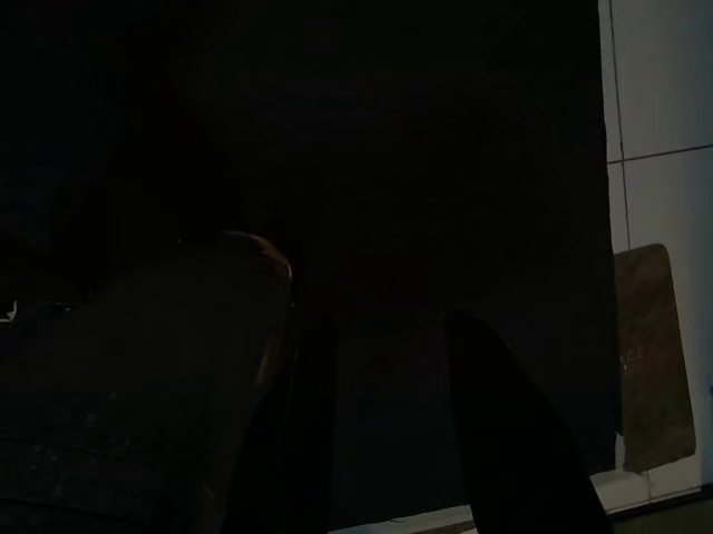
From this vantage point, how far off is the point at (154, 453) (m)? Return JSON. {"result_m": 0.110}
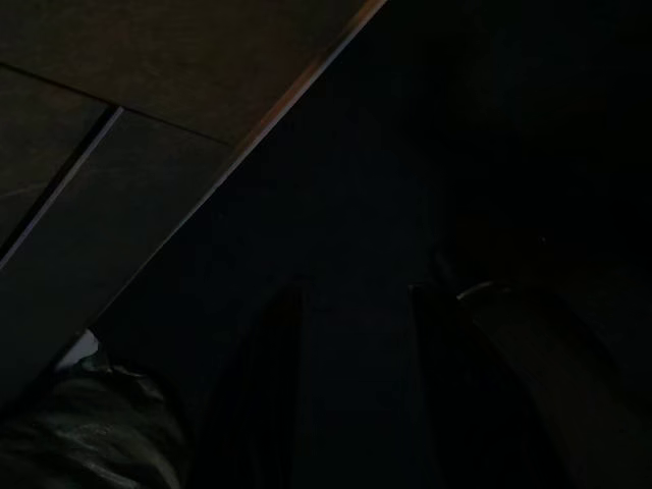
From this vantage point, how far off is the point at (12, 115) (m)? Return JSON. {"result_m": 0.285}
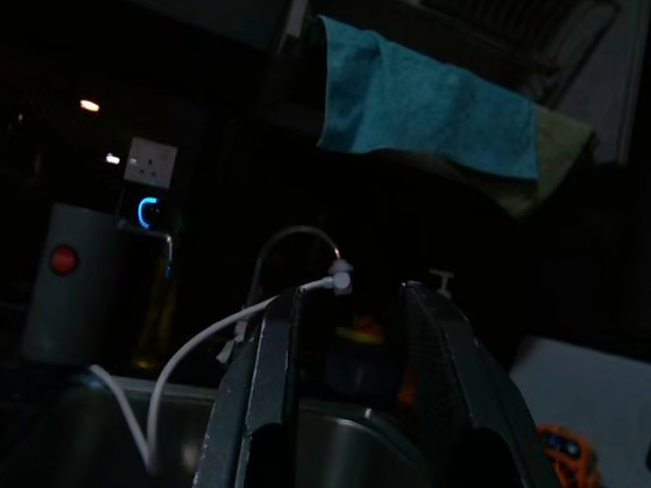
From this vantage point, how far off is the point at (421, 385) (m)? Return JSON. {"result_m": 0.092}
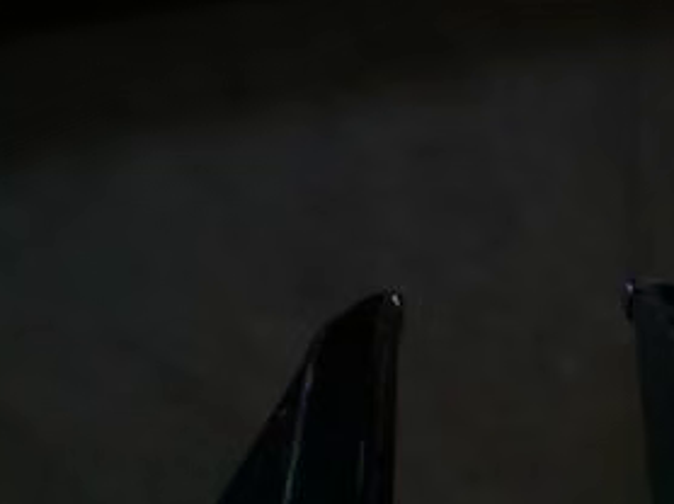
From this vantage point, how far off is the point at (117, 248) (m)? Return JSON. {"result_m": 0.335}
